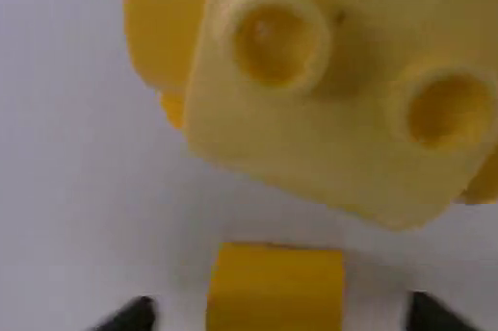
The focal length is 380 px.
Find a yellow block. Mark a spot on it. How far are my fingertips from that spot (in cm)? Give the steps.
Where the fingertips would meet: pixel (284, 316), depth ≈ 9.5 cm
Yellow block: pixel (275, 298), depth ≈ 8.3 cm
Forward = object depth - fingertip depth = 8.3 - 9.5 = -1.2 cm
Right of the fingertips ≈ -0.2 cm
Down from the fingertips ≈ -0.8 cm
Total distance = sqrt(forward^2 + right^2 + down^2) = sqrt((-1.2)^2 + (-0.2)^2 + (-0.8)^2) = 1.5 cm
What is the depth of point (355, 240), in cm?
9.3
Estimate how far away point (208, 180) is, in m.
0.090
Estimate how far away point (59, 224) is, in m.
0.104
